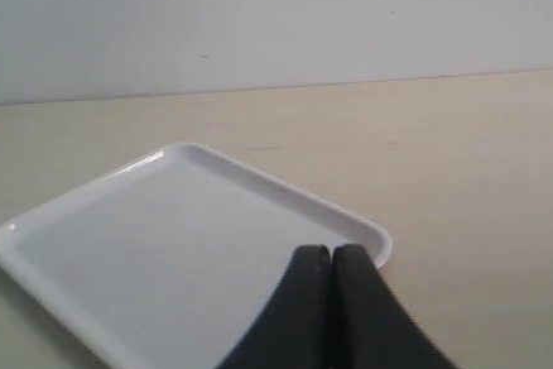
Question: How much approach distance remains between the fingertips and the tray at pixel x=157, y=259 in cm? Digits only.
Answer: 29

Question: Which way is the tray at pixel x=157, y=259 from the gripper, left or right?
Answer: left

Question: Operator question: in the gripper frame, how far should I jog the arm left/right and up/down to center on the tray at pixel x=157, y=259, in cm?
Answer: left by 12 / down by 18

